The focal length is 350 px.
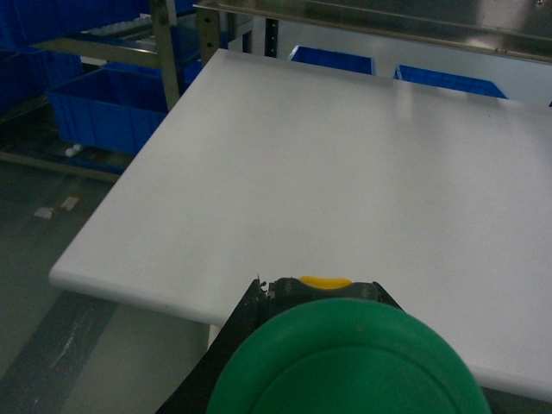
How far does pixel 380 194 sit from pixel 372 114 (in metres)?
0.183

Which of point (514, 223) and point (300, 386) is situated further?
point (514, 223)

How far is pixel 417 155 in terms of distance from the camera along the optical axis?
481 millimetres

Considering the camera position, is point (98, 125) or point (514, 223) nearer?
point (514, 223)

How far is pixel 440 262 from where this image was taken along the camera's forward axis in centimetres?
35.6

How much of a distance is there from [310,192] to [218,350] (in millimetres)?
339

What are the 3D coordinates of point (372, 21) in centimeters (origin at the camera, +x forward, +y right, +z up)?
(53.2, 13.9, 29.8)

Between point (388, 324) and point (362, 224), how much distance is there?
31.9cm

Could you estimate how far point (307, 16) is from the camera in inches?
21.64

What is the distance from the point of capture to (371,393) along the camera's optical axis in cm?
6.3

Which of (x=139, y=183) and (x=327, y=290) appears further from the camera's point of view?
(x=139, y=183)

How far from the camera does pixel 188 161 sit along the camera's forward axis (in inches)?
16.80

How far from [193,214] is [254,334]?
31.1 centimetres

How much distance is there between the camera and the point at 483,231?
0.393 meters

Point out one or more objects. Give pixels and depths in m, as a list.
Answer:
- green button (345,363): 0.067 m
- white table (345,155): 0.464 m

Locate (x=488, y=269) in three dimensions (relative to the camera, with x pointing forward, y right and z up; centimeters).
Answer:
(35.6, 21.3, -5.7)

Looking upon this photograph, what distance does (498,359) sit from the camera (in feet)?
0.952

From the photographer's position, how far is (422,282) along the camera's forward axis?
0.338m
